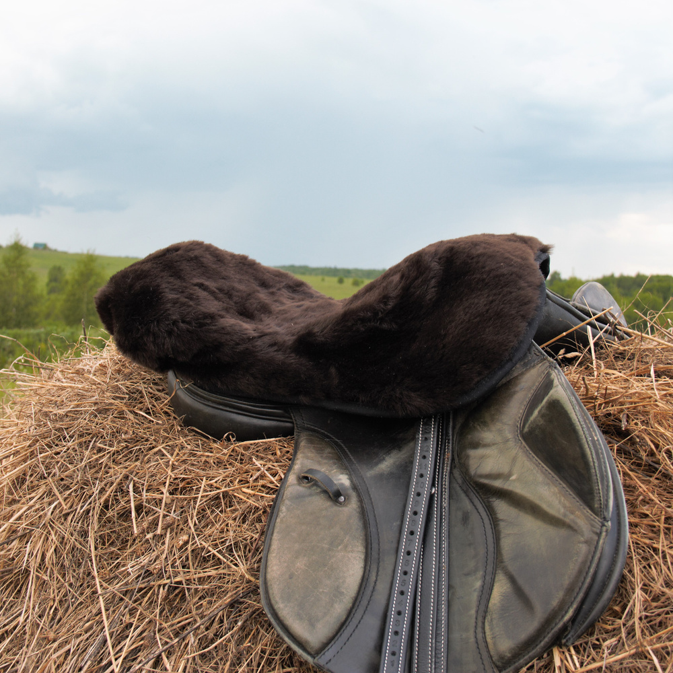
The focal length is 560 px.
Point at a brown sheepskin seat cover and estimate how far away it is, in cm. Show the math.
Pixel: (331, 338)
Edges: (105, 325), (536, 322)
Span in the image = sqrt((536 - 105)^2 + (325 - 322)^2) = 431 px
Real span ≈ 46.5 cm
Distance = focal length * real span / span in the image = 560 * 46.5 / 431 = 60.4 cm
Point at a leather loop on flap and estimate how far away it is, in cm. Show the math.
Pixel: (324, 483)
Edges: (304, 470), (345, 499)
Span in the image = sqrt((345 - 304)^2 + (499 - 470)^2) = 50 px
Real span ≈ 5.1 cm
Distance = focal length * real span / span in the image = 560 * 5.1 / 50 = 57.1 cm
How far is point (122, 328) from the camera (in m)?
0.699
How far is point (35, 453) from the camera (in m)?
0.756
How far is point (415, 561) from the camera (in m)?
0.504
